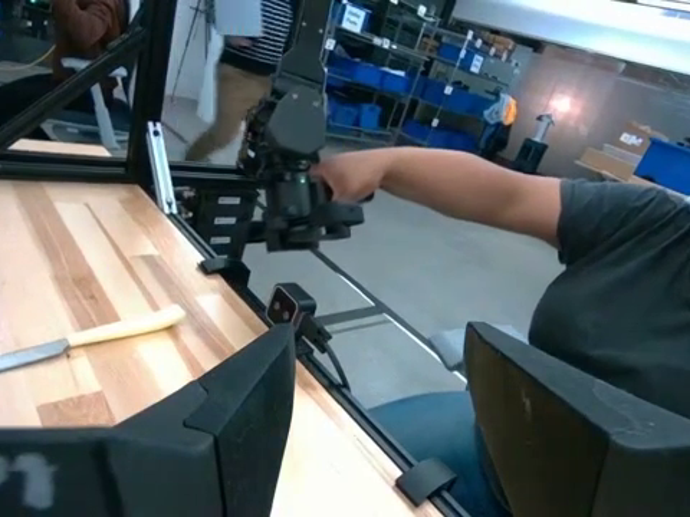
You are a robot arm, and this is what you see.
how far away is the person at (627, 287) from the camera in this shot
Use cm. Roughly is fine.
55 cm
I wonder if the spot at pixel (134, 285) is further away from the camera than the spot at pixel (384, 384).
no
Depth estimate for the spot at pixel (679, 32), please. Use cm. Roughly is fine.
387 cm
Give me the direct distance from the person at (627, 287) to the spot at pixel (679, 32). Use cm. Roughly is fine.
456 cm
Tell me which of the spot at pixel (457, 162) and the spot at pixel (641, 111) is more distant from the lens.
the spot at pixel (641, 111)
Determine whether the spot at pixel (408, 104) or the spot at pixel (292, 263) is closer to the camera.
the spot at pixel (292, 263)
How far are the spot at pixel (384, 384) and the spot at pixel (292, 263) from each other in cm? Roughly is fine.
96 cm
